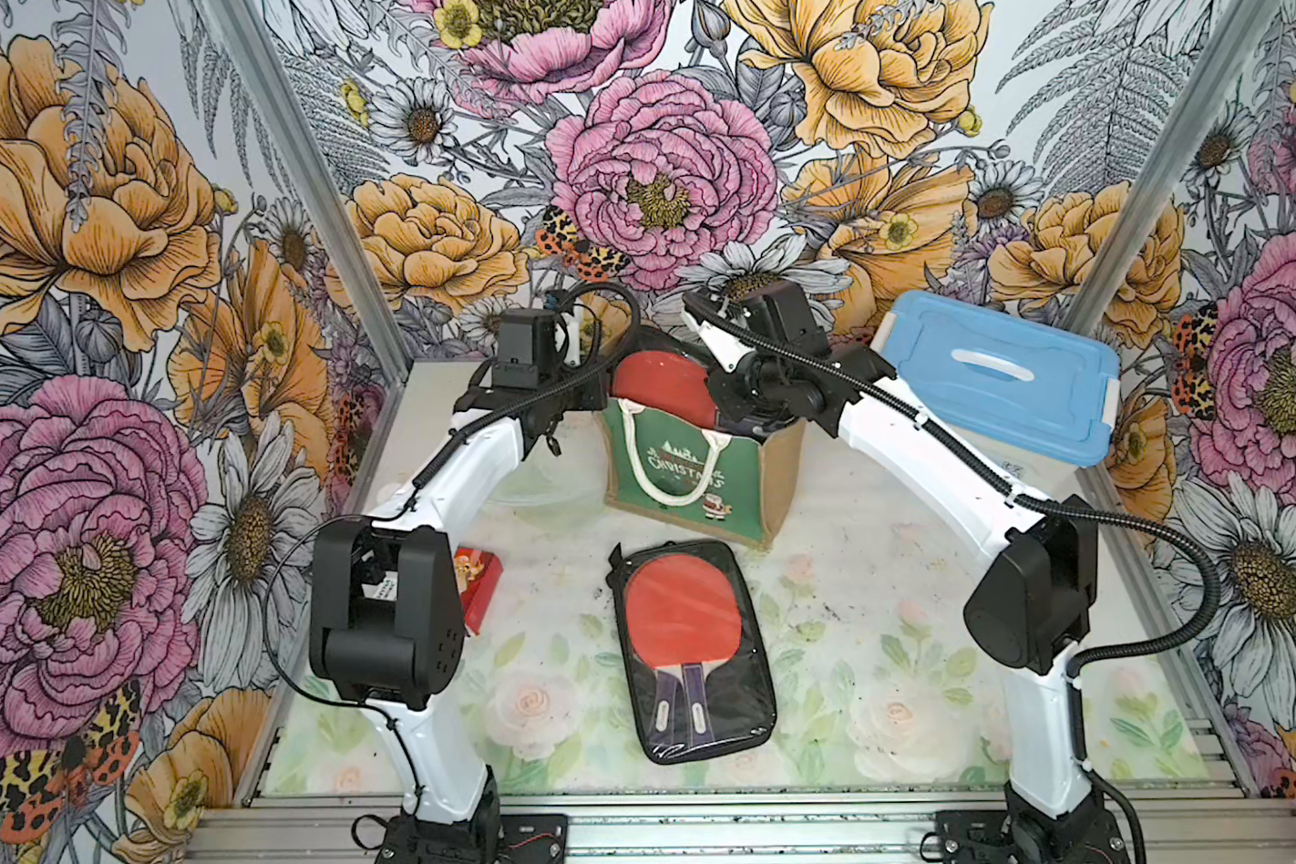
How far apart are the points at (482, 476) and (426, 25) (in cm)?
61.2
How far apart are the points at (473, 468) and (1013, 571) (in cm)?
43.5
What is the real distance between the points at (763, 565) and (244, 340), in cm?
73.4
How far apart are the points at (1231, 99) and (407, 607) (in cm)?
110.3
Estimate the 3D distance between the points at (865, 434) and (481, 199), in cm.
73.0
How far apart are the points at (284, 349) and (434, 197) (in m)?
0.304
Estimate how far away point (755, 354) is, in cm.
76.2
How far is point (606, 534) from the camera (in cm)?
102.0
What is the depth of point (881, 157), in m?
0.996
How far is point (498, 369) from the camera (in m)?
0.728
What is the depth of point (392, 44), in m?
0.871
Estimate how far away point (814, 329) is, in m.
0.680
